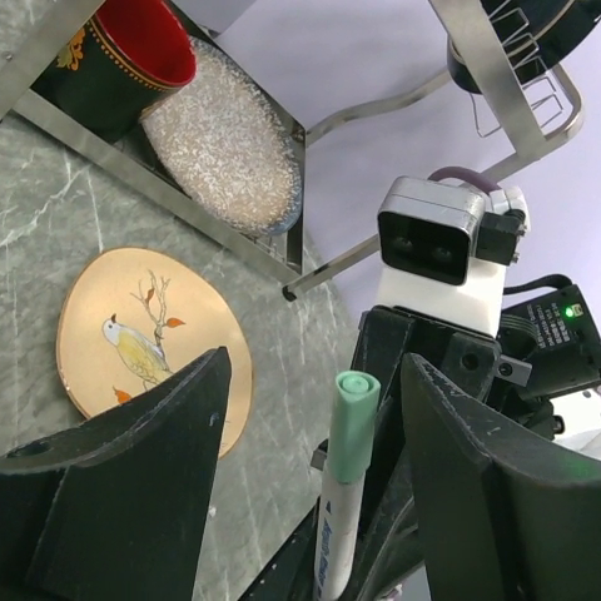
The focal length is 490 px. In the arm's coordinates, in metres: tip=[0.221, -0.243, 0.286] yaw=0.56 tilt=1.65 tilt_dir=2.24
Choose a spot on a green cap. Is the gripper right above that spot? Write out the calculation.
Green cap: pixel (354, 407)
Spot straight below the gripper: left of the picture
Offset right in the picture ≈ -0.002 m
Offset up in the picture ≈ -0.024 m
Picture right, in the arm's axes = (cos(yaw), sin(yaw)) = (cos(0.56), sin(0.56)) = (0.847, 0.531)
Picture up, in the arm's axes = (-sin(yaw), cos(yaw)) = (-0.531, 0.847)
Move = offset right * picture right + offset up * picture up = -0.002 * (0.847, 0.531) + (-0.024) * (-0.531, 0.847) = (0.011, -0.021) m
New position = tip + move = (0.221, -0.243) + (0.011, -0.021) = (0.232, -0.264) m
Distance to move = sqrt(0.011^2 + (-0.021)^2) = 0.024 m
Lined up (within 0.02 m)? 0.024 >= 0.02, so no
